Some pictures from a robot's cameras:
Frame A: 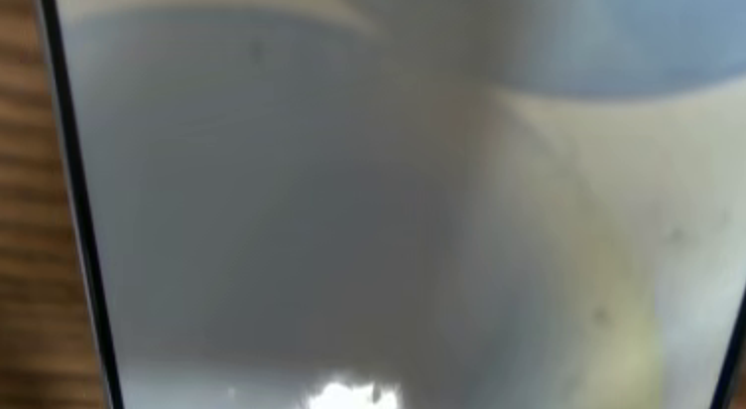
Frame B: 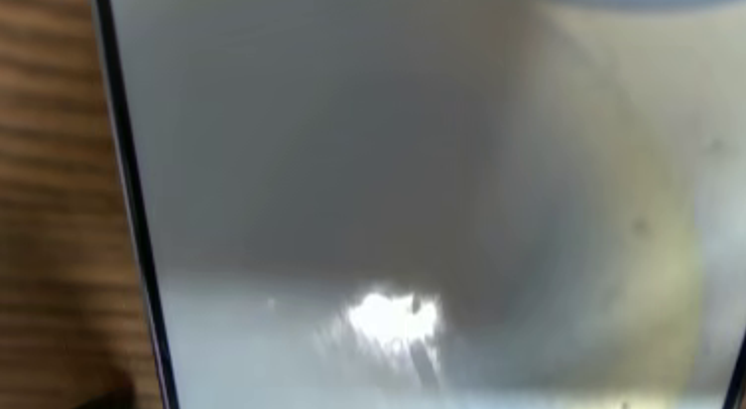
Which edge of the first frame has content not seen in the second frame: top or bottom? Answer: Top
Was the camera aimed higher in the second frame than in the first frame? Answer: No
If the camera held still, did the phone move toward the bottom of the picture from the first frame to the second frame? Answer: No
